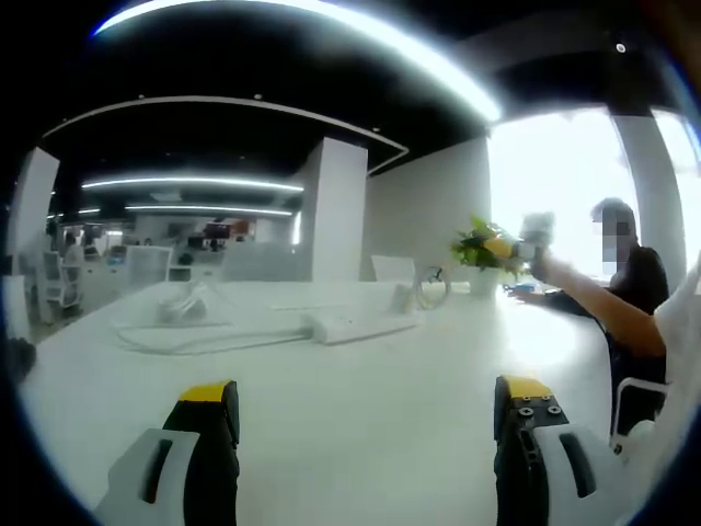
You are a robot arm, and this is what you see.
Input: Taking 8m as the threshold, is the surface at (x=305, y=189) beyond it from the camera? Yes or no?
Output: no
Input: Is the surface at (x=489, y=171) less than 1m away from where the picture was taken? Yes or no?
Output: no
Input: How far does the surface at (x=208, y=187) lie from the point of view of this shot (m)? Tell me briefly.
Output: Roughly 3.50m.
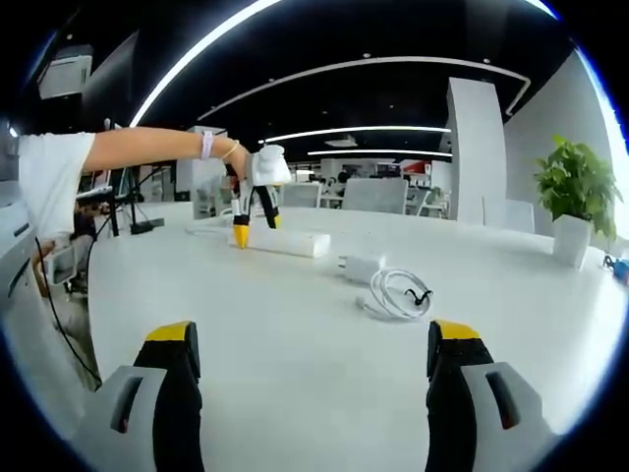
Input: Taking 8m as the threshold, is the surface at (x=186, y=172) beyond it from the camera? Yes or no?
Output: no
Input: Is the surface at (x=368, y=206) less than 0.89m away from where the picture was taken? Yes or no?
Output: no
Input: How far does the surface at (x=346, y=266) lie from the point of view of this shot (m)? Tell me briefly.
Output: Roughly 0.27m.
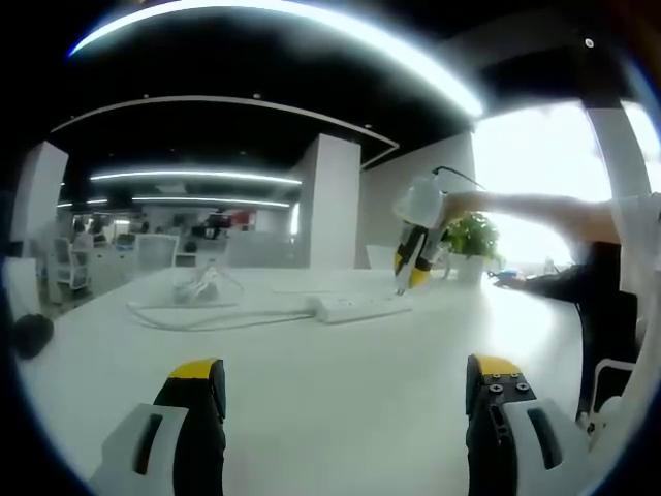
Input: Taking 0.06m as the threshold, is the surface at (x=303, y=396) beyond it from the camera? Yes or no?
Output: yes
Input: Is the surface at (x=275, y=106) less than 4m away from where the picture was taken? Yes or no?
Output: yes
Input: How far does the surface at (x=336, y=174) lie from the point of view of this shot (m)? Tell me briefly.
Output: Roughly 3.10m.
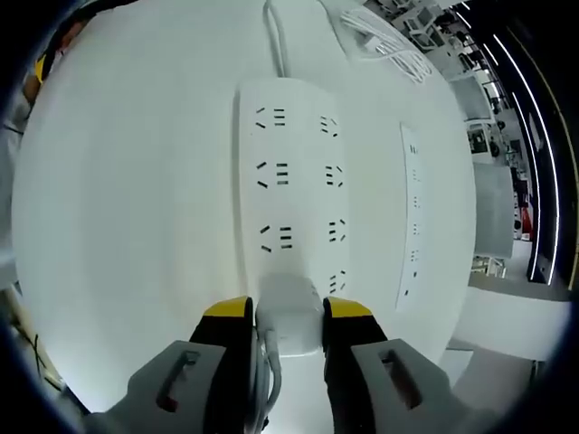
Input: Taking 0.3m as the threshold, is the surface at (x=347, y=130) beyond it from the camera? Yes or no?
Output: no
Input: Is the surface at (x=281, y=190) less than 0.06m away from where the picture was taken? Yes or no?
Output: no
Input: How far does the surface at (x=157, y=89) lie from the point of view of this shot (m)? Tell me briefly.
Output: Roughly 0.12m.
